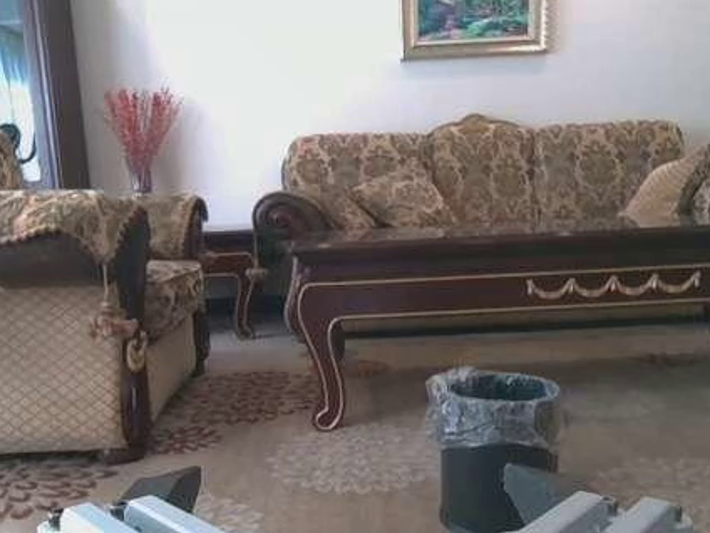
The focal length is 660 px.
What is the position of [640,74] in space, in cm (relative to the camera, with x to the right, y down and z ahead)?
(155.4, -103.7, 378.5)

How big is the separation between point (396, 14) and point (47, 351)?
2.86 metres

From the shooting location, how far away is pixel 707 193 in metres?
3.01

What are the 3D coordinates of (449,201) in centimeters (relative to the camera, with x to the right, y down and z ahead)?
(48.3, -32.4, 348.0)

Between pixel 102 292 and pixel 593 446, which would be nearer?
pixel 102 292

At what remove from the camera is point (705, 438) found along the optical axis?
1.62 m

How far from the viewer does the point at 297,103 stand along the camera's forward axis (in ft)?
12.28

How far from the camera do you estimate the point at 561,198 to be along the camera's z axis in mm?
3474

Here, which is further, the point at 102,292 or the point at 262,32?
the point at 262,32

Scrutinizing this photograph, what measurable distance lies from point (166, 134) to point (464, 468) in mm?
3064

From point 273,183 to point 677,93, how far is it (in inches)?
89.50

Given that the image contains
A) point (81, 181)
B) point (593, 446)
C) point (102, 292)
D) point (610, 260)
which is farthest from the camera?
point (81, 181)

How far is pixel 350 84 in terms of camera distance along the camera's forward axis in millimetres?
3744

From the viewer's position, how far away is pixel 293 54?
3.71 m

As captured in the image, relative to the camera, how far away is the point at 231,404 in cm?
204.3

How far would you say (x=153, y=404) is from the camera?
1749 millimetres

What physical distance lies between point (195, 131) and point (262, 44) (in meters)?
0.60

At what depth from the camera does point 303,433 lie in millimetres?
1758

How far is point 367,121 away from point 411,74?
342 mm

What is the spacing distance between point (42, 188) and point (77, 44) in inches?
35.50

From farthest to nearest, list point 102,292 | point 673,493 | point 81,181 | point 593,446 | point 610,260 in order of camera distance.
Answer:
point 81,181 → point 610,260 → point 593,446 → point 102,292 → point 673,493

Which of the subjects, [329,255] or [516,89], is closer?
[329,255]

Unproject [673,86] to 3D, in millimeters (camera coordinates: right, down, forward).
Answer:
(1740, -975, 3794)
